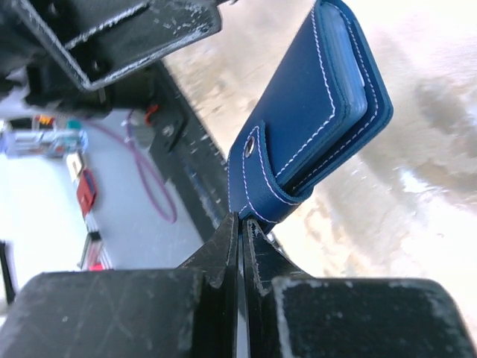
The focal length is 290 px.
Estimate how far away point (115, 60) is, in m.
0.15
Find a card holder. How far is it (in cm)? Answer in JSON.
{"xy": [323, 104], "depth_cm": 9.1}
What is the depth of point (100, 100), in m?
0.35
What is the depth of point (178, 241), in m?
0.44
